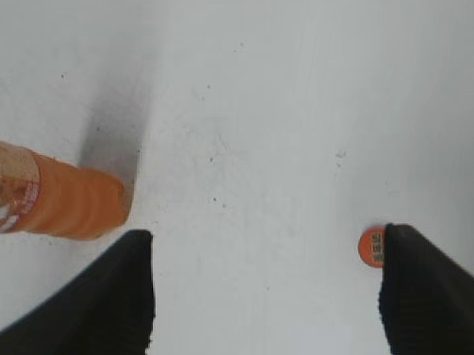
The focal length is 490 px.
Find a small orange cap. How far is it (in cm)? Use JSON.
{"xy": [372, 240], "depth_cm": 36.5}
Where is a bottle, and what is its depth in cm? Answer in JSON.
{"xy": [7, 188], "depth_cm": 29.6}
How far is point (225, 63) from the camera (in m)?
0.434
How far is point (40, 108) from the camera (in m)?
0.472
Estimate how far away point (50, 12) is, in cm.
49.1
